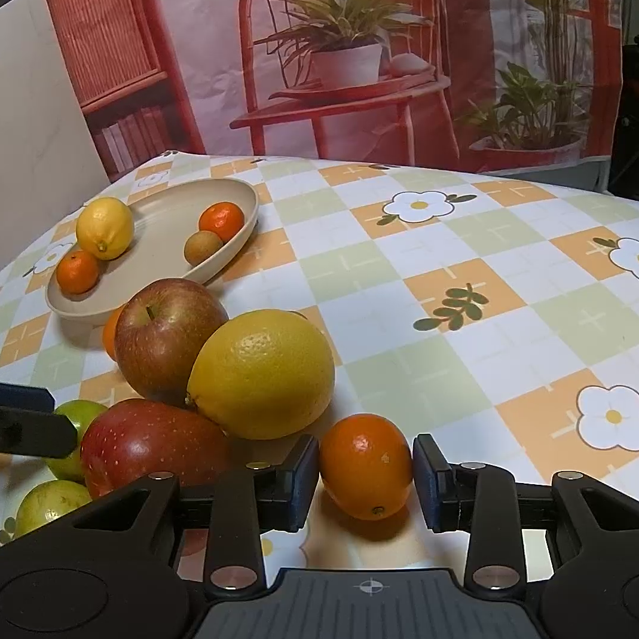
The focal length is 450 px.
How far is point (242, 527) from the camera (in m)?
0.07
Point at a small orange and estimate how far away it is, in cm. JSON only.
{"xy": [365, 465], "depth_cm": 13.3}
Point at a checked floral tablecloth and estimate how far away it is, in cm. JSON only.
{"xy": [566, 313], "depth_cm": 23.7}
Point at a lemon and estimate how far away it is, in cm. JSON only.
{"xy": [262, 372], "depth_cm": 17.2}
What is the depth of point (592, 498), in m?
0.08
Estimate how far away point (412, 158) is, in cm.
93.6
